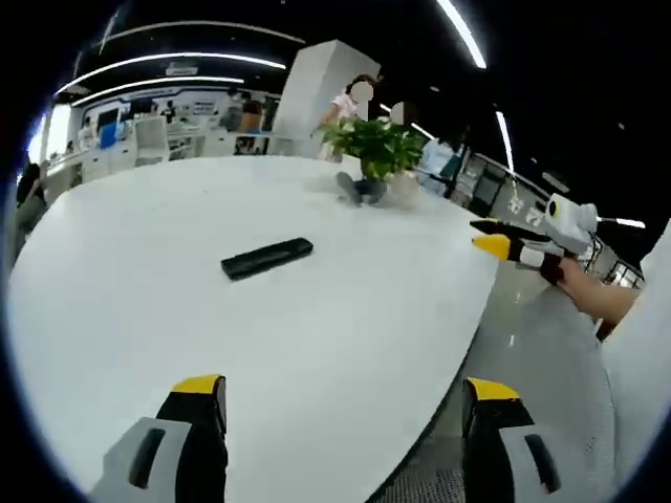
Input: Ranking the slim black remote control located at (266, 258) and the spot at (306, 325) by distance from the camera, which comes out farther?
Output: the slim black remote control located at (266, 258)
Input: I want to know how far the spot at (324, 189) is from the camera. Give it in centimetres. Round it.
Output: 69 centimetres
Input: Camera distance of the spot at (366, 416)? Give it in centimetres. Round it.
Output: 17 centimetres
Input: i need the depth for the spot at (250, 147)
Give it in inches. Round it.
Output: 105 inches
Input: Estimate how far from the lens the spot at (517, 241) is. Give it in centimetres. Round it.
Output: 23 centimetres
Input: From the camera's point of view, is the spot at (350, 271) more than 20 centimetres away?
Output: yes
